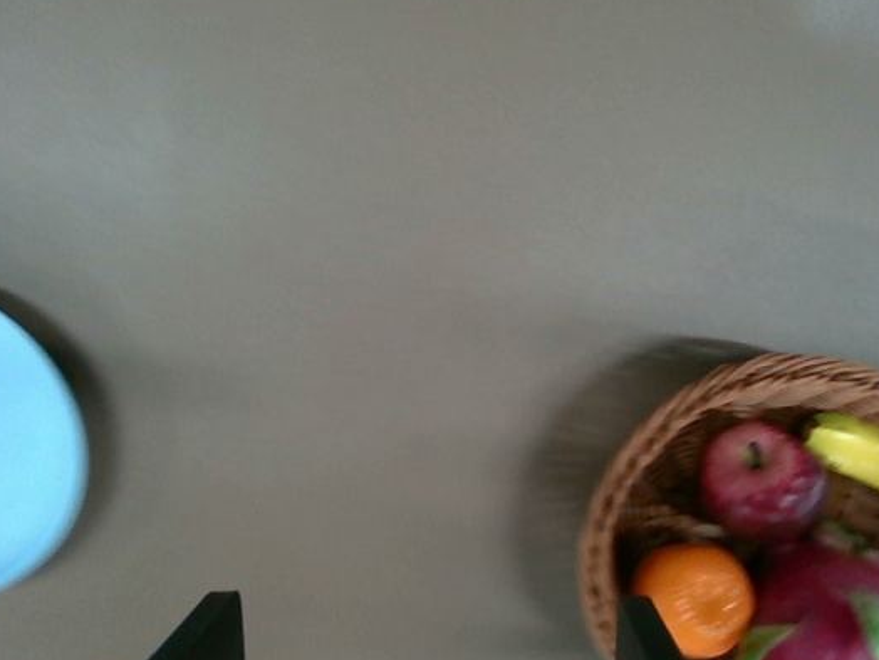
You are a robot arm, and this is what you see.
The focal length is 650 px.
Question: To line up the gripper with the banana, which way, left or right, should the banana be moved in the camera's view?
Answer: left

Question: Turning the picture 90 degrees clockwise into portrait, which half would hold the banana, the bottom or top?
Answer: bottom

